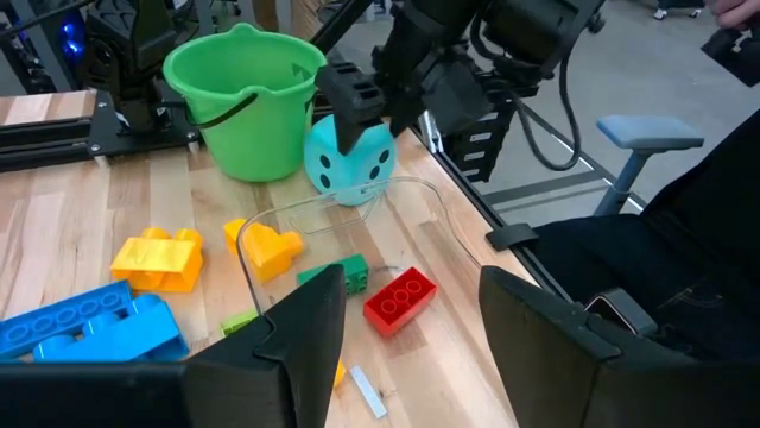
**Does the small red plastic brick @ (397,303) fit in 20 mm of space side to side? True or false?**
false

**How far does the green plastic brick @ (354,263) lie from the point of view of this shot?**
Along the camera's viewing axis, the green plastic brick @ (354,263) is 354 mm out.

**Roughly how long would you say the small red plastic brick @ (397,303) is?**
The span of the small red plastic brick @ (397,303) along its longest direction is 65 mm.

